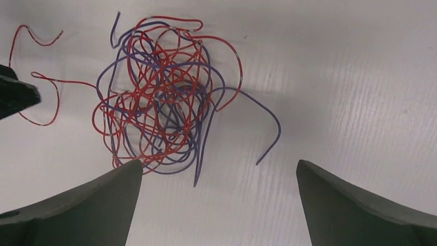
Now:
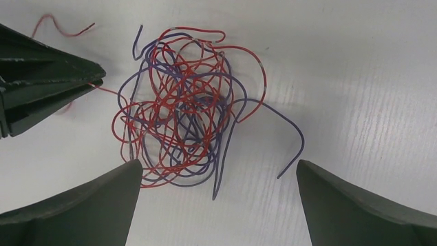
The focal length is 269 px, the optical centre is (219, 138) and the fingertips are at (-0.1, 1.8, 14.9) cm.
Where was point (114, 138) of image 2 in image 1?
[95, 131]
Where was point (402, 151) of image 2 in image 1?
[373, 137]
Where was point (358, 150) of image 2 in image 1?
[332, 137]
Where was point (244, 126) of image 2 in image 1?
[223, 114]
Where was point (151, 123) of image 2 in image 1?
[131, 112]
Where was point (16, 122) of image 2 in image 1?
out of view
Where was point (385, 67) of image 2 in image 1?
[358, 56]
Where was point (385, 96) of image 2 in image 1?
[357, 84]
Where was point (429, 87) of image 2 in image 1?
[398, 76]
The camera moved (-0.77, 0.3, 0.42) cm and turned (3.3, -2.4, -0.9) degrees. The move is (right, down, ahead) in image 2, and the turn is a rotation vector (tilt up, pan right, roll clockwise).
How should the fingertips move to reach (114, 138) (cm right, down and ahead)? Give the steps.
Match in image 1: (95, 131)
Lens distortion: small
Without the rotation = (95, 131) rotated by (-3.3, 2.4, 0.9) degrees = (108, 145)
Disparity in y = 145 − 138 = 7 px, too small to triangulate
Estimated depth ≈ 26.9 cm
Right of the camera = (x − centre x) × depth / focal length = (114 − 219) × 26.9 / 269 = -10.5 cm
Down from the camera = (y − centre y) × depth / focal length = (138 − 138) × 26.9 / 269 = 0.0 cm
From the fingertips = (right, down, depth) − fingertips = (-10.5, 0.0, 26.9) − (-0.1, 1.8, 14.9) = (-10.4, -1.8, 12.0) cm
Between the fingers? no
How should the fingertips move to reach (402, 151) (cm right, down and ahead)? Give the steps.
Match in image 1: (373, 137)
Lens distortion: small
Without the rotation = (373, 137) rotated by (-3.3, 2.4, 0.9) degrees = (388, 155)
Disparity in x = 388 − 402 = -14 px
Pixels from centre = 388 − 219 = 169 px
Depth = (focal length × move right − pixels from centre × move ahead) / disparity = (269 × (-0.77) − 169 × 0.42) / (-14) = (-207.13 − 70.98) / (-14) = -278.11 / (-14) = 19.9 cm
Right of the camera ≈ 13.7 cm
Down from the camera ≈ 1.0 cm
From the fingertips = (right, down, depth) − fingertips = (13.7, 1.0, 19.9) − (-0.1, 1.8, 14.9) = (13.8, -0.8, 5.0) cm
Between the fingers? no
